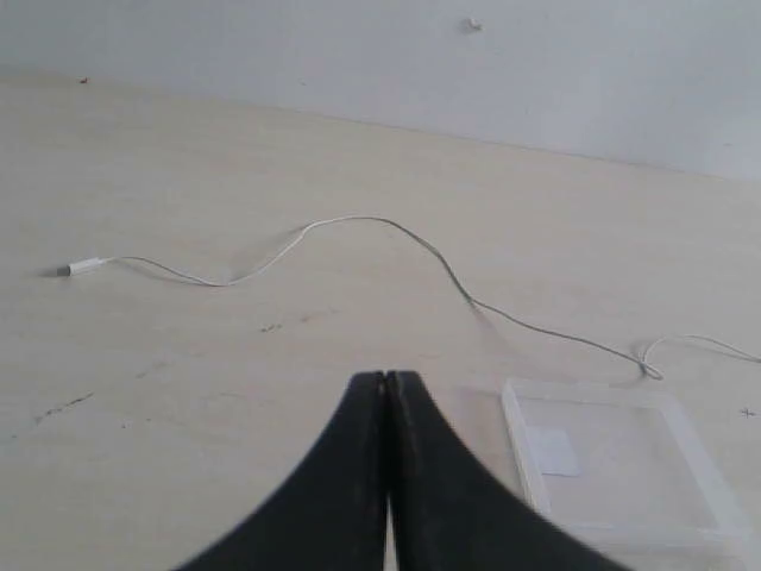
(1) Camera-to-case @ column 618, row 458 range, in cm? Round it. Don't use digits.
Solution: thirty-four centimetres
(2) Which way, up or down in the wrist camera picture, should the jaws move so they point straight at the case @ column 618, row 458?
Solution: down
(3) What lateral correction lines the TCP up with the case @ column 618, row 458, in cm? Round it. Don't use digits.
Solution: right: fourteen centimetres
